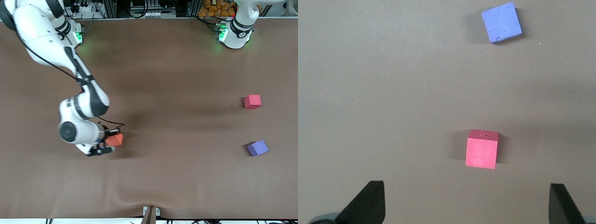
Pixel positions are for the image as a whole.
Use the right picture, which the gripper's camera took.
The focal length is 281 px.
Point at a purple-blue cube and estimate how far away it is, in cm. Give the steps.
Location: (502, 23)
Endpoints: (485, 29), (518, 17)
Apparent size = √((518 − 485)² + (29 − 17)²) = 35 px
Real size ≈ 6.4 cm
Depth = focal length × real size ÷ apparent size = 281 × 6.4 ÷ 35 = 51.4 cm
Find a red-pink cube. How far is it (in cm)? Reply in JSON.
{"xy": [483, 149], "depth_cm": 55.0}
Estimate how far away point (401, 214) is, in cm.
64.3
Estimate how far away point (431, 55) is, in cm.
58.5
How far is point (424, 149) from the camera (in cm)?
61.6
